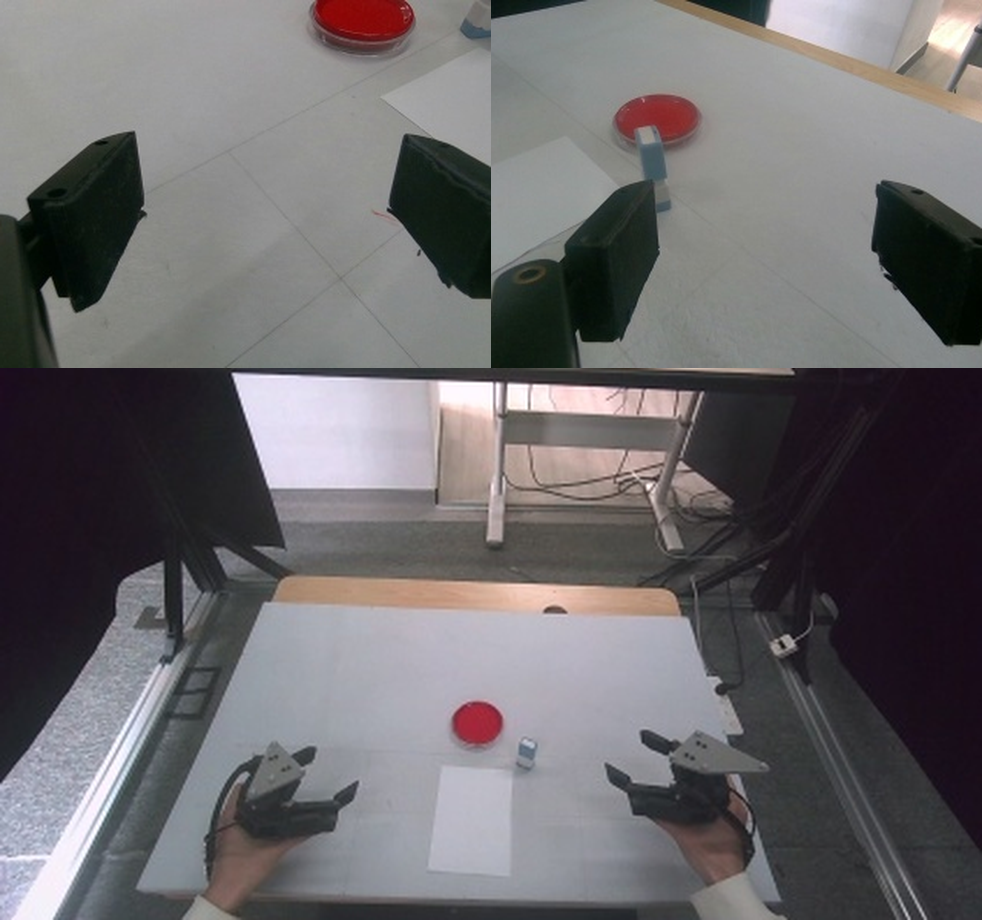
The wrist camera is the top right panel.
Operator: Using depth, how far is the dish at pixel (659,117) from the block at pixel (651,164)? Round it.
Robot: Approximately 11 cm.
Operator: Depth check: which is nearer the camera, the block at pixel (651,164) or the surface at (781,57)?
Robot: The block at pixel (651,164).
Operator: What's the range from the camera to the dish at pixel (659,117)? Round it.
Robot: Approximately 31 cm.
Operator: Is the paper at pixel (494,210) or the surface at (508,82) the nearer one?
Robot: The paper at pixel (494,210).
Operator: Could you estimate how far the surface at (842,195) is from the camera? Round it.
Robot: Approximately 26 cm.
Operator: How far away does the surface at (754,155) sit from the point where this was shot? Round it.
Robot: Approximately 29 cm.
Operator: Depth estimate for the surface at (772,222), please. Round it.
Robot: Approximately 24 cm.
Operator: Give an estimate of the distance between the surface at (508,82) and the paper at pixel (494,210). Round it.
Robot: Approximately 20 cm.
